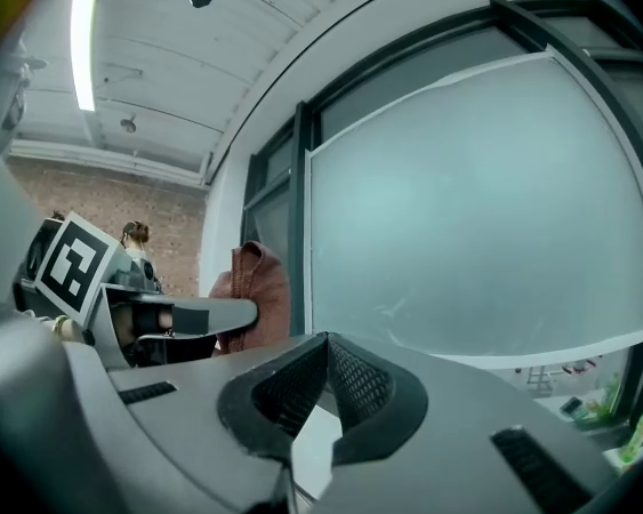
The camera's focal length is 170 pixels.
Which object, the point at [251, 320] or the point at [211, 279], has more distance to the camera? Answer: the point at [211, 279]
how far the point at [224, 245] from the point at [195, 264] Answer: about 1.07 m
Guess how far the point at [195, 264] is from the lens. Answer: about 2.19 m
